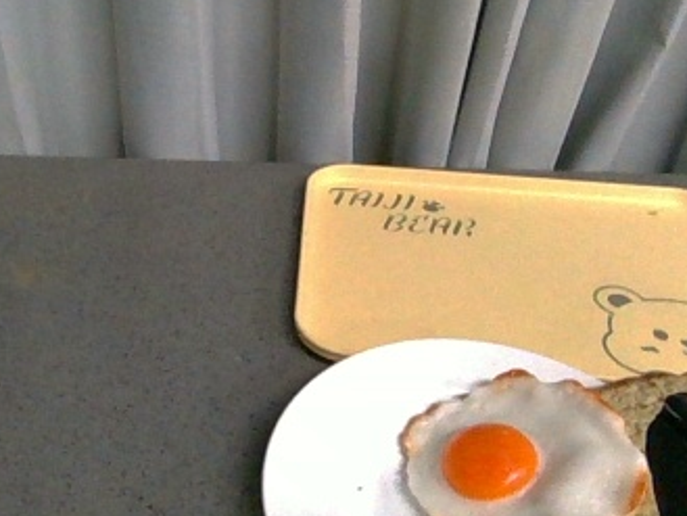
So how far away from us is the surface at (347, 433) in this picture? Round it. That's 41 centimeters.
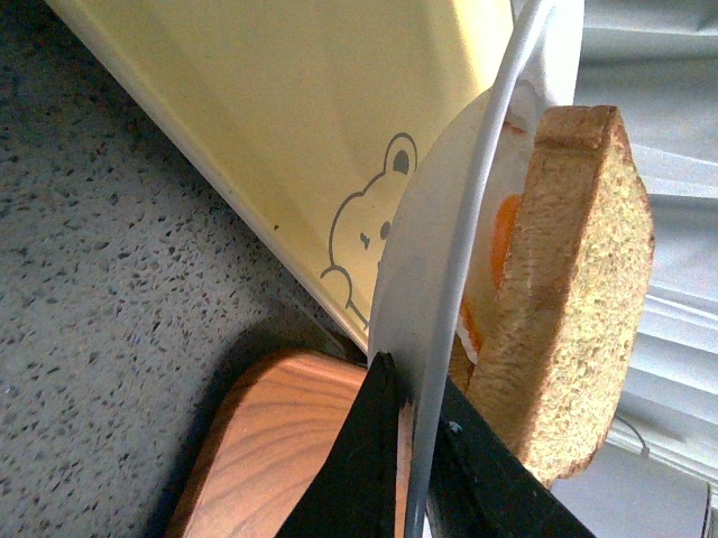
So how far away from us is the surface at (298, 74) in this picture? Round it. That's 16 centimeters.
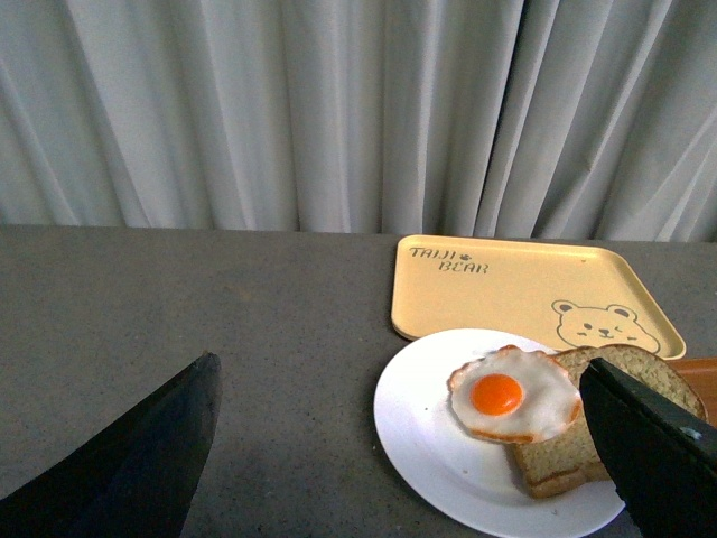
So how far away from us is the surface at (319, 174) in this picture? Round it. That's 63 centimeters.
